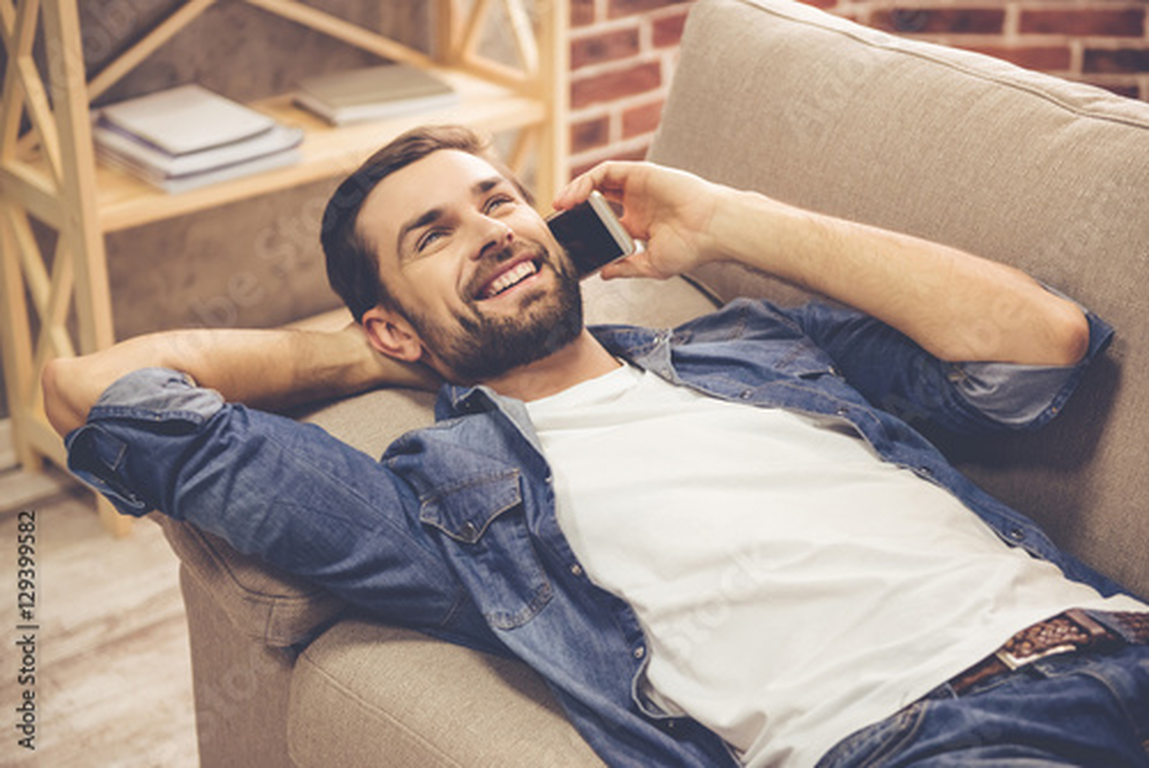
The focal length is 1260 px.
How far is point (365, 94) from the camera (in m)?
2.305
